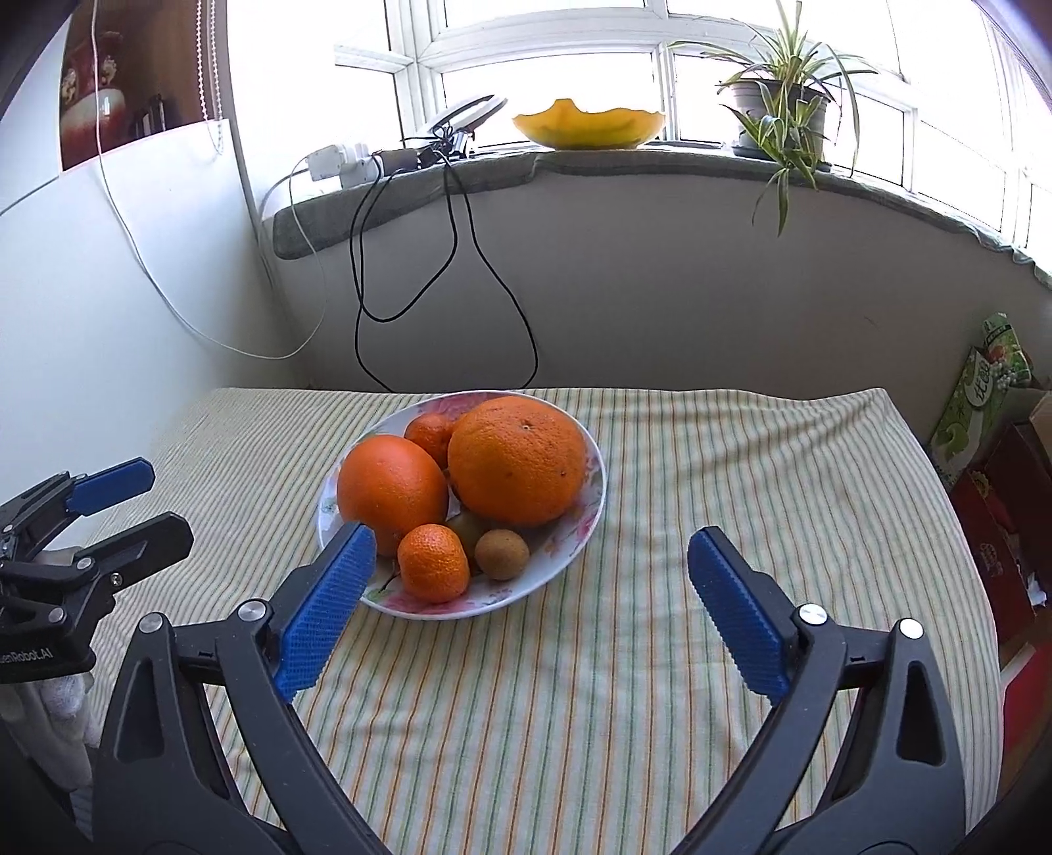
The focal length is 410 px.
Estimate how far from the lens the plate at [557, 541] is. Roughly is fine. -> about 20 cm
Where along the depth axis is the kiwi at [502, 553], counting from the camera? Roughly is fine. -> about 18 cm
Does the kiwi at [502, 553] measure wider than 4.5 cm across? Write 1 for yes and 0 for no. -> 0
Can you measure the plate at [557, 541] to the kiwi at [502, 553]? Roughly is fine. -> about 4 cm
